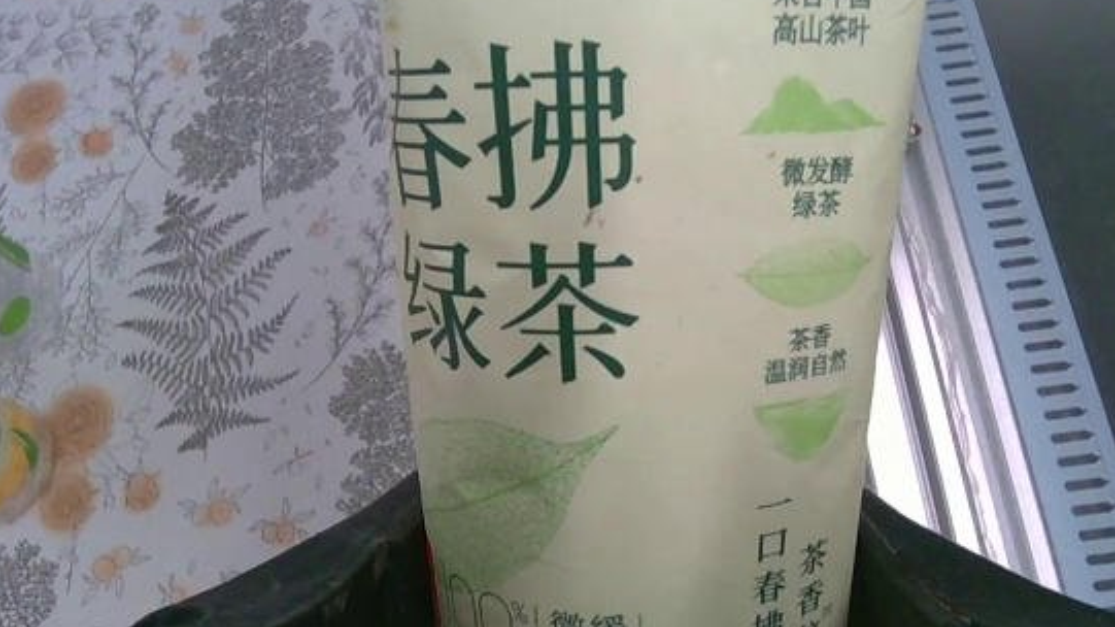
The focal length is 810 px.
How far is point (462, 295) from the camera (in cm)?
7.6
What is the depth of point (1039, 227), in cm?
40.1
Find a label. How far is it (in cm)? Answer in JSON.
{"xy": [650, 106], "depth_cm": 6.7}
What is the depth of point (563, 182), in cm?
7.0
